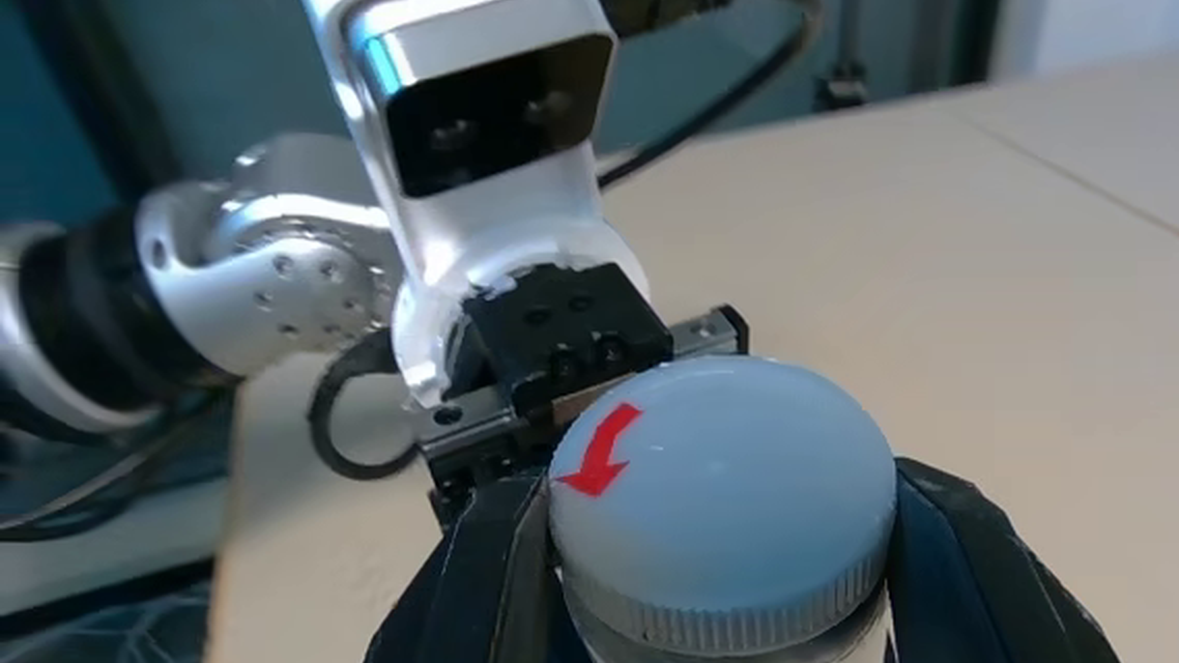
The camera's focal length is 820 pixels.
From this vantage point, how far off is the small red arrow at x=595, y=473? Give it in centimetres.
Approximately 11.9 centimetres.
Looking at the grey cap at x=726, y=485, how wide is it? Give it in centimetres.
That'd be about 4.8 centimetres.
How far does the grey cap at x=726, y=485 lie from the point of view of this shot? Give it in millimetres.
Around 114 millimetres.
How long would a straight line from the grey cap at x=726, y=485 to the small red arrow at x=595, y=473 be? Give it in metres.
Estimated: 0.019 metres.
